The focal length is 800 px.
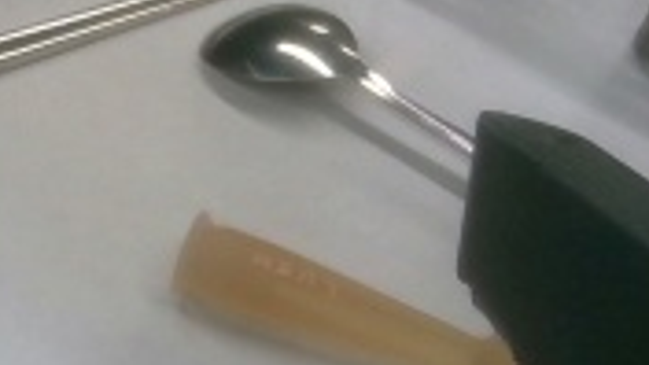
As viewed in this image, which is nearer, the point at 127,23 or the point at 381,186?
the point at 381,186

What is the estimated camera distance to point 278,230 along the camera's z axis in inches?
8.29

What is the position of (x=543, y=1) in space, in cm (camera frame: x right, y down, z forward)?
(6.6, -5.6, 26.4)

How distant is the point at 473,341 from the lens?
0.618ft

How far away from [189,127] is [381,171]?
0.054 metres

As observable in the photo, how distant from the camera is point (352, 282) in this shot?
0.191m

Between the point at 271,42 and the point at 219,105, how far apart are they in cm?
2.5

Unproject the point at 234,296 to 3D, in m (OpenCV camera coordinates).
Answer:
(-0.021, 0.026, 0.185)

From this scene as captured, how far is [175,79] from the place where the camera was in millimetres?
236

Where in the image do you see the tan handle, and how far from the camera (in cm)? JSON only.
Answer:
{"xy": [341, 307], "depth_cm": 18.5}

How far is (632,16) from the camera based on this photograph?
26.3 centimetres

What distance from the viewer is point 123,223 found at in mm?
207

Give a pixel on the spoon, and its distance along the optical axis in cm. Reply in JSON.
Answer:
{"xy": [296, 53], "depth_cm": 23.5}

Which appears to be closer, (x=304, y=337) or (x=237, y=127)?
(x=304, y=337)

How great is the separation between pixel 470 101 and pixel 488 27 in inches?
1.20

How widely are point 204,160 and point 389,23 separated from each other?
0.076 metres

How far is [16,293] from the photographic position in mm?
193

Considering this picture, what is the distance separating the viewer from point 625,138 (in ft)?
0.773
